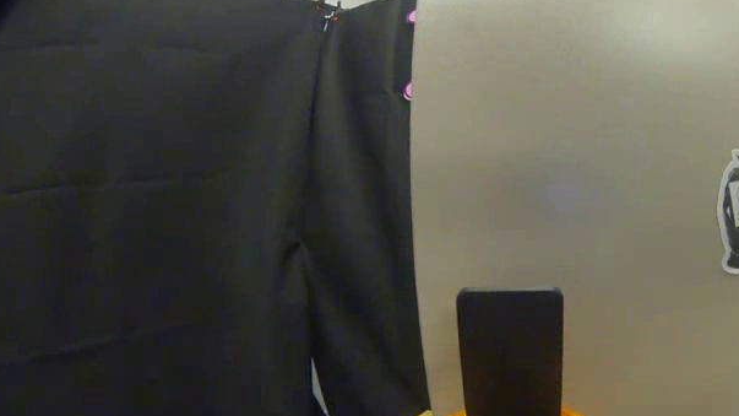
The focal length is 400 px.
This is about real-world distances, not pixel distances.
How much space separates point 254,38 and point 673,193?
131.8 centimetres

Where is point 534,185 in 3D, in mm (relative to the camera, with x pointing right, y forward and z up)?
(60, 135, 10)

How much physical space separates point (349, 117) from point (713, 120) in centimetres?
96.1

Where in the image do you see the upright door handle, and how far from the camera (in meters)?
[510,373], 0.102 meters

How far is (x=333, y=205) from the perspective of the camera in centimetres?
99.5

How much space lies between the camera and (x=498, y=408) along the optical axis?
0.335 ft

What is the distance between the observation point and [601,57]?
125mm

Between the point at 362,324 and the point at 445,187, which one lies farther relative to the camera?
the point at 362,324

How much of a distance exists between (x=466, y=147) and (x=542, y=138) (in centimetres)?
3.0

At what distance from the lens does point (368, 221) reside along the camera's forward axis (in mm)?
952

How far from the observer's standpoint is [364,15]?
1044mm

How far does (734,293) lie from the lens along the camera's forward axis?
0.312ft

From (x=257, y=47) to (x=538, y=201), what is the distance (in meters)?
1.247

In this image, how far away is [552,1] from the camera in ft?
0.444

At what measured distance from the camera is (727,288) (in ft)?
0.318

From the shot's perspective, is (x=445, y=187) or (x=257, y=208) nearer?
(x=445, y=187)

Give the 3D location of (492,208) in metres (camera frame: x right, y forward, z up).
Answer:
(0.046, 0.142, 0.000)
